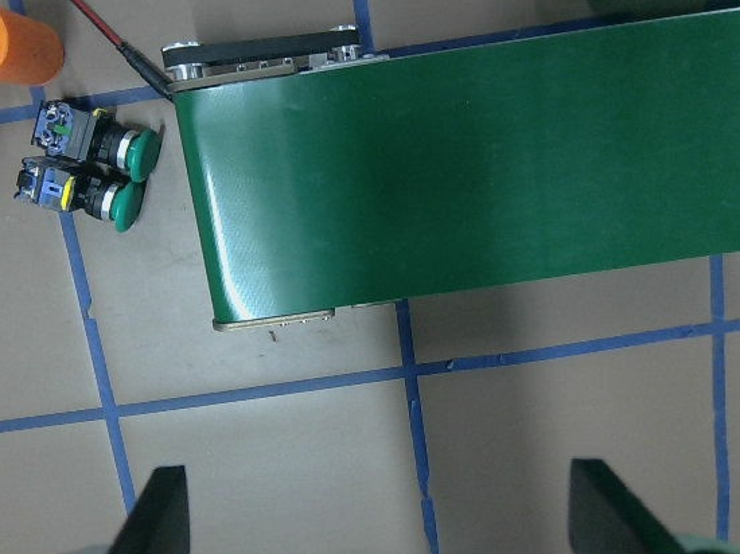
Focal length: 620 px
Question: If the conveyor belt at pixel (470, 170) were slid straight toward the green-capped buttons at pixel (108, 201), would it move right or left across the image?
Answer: left

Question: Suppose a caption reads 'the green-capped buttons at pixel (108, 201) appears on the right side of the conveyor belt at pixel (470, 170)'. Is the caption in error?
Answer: yes

